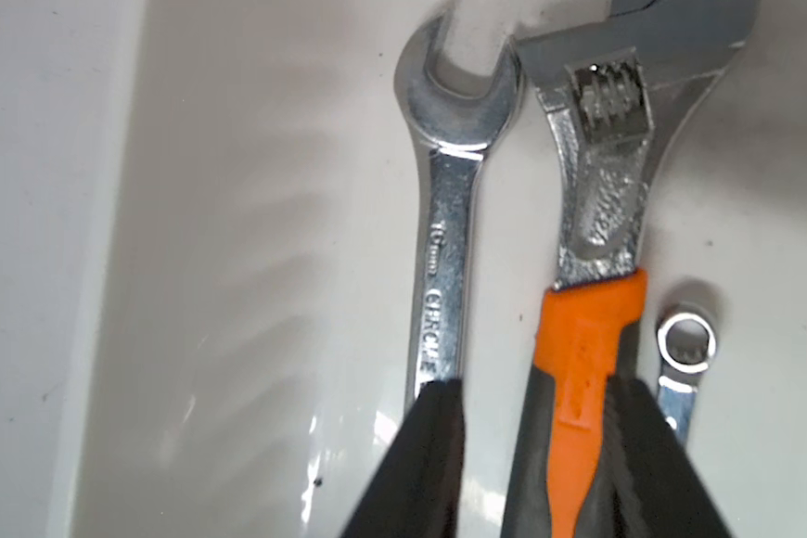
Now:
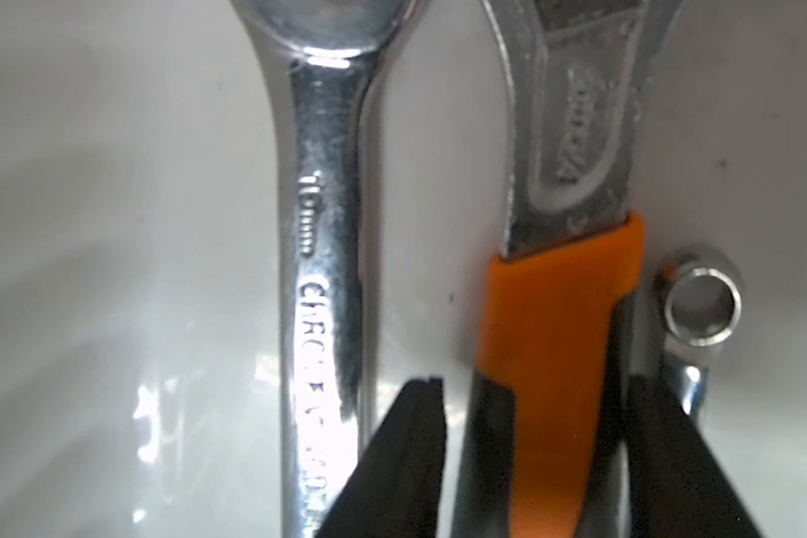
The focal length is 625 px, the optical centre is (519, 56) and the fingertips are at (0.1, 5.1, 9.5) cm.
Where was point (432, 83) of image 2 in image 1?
[519, 170]
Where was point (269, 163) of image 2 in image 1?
[414, 214]
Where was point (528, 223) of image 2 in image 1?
[570, 268]
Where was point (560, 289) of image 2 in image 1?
[587, 314]
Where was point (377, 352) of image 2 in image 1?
[470, 345]
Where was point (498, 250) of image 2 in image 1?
[550, 284]
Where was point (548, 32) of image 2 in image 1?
[589, 145]
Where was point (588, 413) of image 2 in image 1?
[601, 400]
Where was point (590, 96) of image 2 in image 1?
[614, 188]
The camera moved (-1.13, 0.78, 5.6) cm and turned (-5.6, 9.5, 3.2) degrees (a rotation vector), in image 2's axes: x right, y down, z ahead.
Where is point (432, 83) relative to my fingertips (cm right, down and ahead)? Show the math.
Match in image 1: (519, 170)
Lens distortion: small, but non-square pixels can throw off triangulation
Depth by eye: about 10.3 cm
Right of the camera = (x - centre x) * depth / focal length = (432 - 519) * 10.3 / 625 = -1.4 cm
Down from the camera = (y - centre y) * depth / focal length = (83 - 56) * 10.3 / 625 = 0.4 cm
Offset = (right, down, depth) - fingertips = (-1.4, 0.4, 10.3) - (0.1, 5.1, 9.5) = (-1.5, -4.7, 0.8) cm
Between the fingers? no
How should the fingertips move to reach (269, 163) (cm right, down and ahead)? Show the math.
Match in image 1: (414, 214)
Lens distortion: small
Without the rotation = (414, 214) rotated by (5.6, -9.5, -3.2) degrees = (314, 164)
Parallax in x = 314 - 269 = 45 px
Pixels from centre = 314 - 519 = -205 px
Depth = (focal length * move right - pixels from centre * move ahead) / parallax = (625 * (-1.13) - (-205) * 5.6) / 45 = (-706.25 - (-1148)) / 45 = 441.75 / 45 = 9.8 cm
Right of the camera = (x - centre x) * depth / focal length = (269 - 519) * 9.8 / 625 = -3.9 cm
Down from the camera = (y - centre y) * depth / focal length = (163 - 56) * 9.8 / 625 = 1.7 cm
Offset = (right, down, depth) - fingertips = (-3.9, 1.7, 9.8) - (0.1, 5.1, 9.5) = (-4.0, -3.4, 0.3) cm
Between the fingers? no
